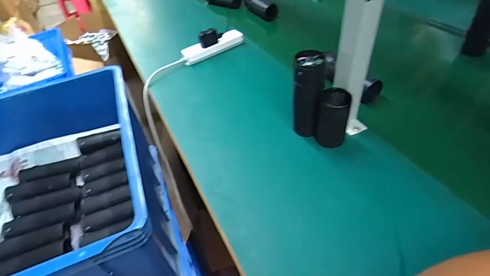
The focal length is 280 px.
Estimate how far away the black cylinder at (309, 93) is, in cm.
52.9
